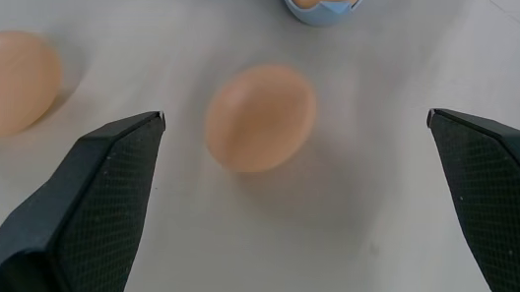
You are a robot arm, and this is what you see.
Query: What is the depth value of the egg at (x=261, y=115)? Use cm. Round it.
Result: From the viewpoint of this photo, the egg at (x=261, y=115) is 15 centimetres away.
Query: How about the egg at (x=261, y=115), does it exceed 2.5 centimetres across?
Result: yes
